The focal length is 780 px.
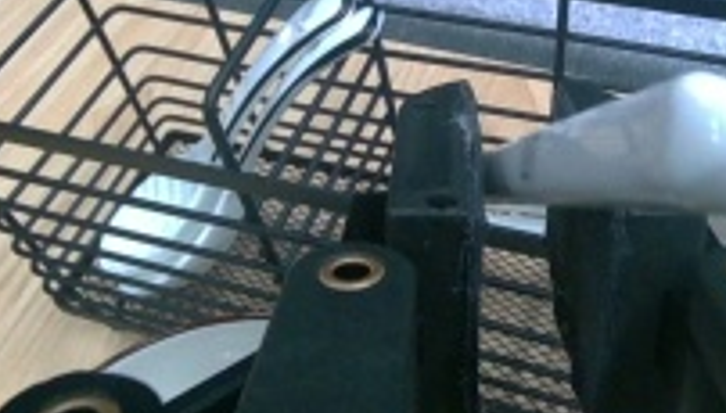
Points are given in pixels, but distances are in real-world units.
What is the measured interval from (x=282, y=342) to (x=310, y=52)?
15.7cm

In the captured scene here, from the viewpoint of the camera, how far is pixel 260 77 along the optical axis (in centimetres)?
22.5

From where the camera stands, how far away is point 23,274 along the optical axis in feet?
1.067

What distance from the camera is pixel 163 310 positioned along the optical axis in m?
0.270

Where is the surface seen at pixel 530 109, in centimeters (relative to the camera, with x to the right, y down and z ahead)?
(7.4, -4.3, 33.5)

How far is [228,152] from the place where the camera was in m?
0.168

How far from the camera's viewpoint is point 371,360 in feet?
0.205

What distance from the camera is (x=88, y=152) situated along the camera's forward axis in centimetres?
18.0

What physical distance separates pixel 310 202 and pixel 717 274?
103mm

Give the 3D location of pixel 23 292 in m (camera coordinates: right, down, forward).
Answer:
(-0.130, 0.032, 0.320)

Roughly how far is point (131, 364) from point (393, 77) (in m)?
0.220

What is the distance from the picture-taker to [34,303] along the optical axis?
1.039ft

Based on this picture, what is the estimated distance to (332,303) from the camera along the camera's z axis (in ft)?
0.226

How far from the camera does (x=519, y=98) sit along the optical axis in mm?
340

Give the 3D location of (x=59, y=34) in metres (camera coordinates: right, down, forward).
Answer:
(-0.156, -0.090, 0.413)
